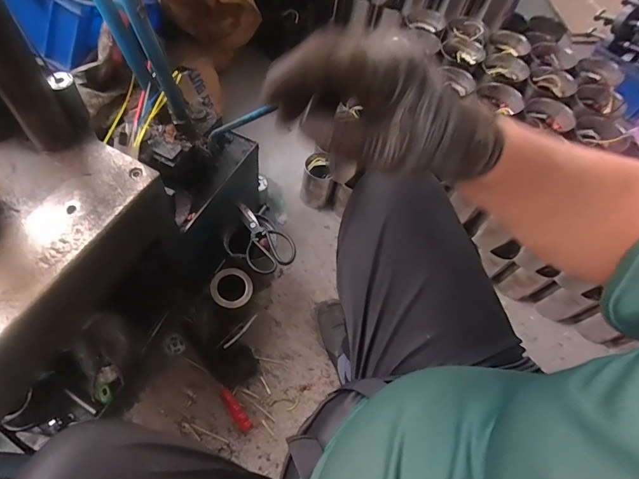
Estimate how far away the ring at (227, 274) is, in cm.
82.9
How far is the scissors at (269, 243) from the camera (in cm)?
82.6
